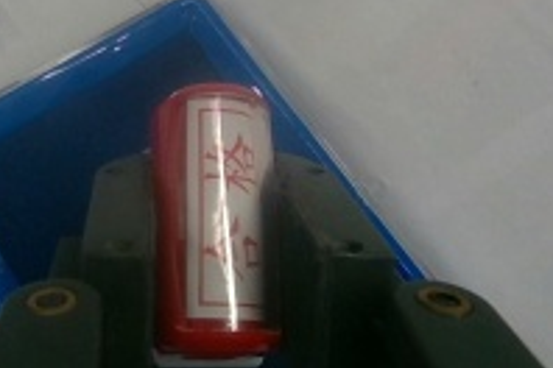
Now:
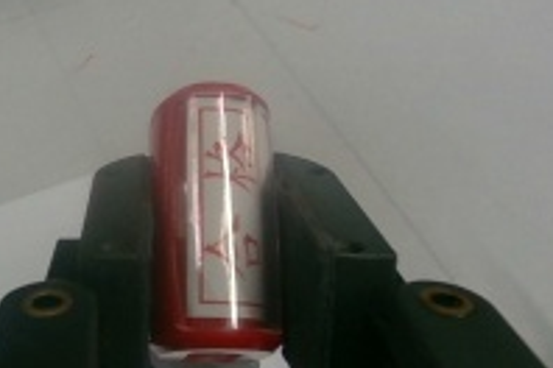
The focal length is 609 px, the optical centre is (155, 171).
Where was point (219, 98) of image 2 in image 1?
moved
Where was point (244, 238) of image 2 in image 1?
moved
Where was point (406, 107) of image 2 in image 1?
out of view
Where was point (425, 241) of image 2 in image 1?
out of view
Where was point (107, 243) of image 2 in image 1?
on the gripper
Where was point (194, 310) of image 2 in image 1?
moved
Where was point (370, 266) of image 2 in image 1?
on the gripper
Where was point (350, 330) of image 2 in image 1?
on the gripper
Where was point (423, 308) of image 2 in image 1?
on the gripper
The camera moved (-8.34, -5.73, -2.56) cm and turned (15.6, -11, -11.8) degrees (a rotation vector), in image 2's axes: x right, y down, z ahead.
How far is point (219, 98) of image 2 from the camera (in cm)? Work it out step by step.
In image 1: it moved, so can't triangulate
Depth by eye ≈ 9.5 cm
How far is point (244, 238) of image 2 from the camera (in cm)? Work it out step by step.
In image 1: it moved, so can't triangulate
Depth by eye ≈ 8.8 cm
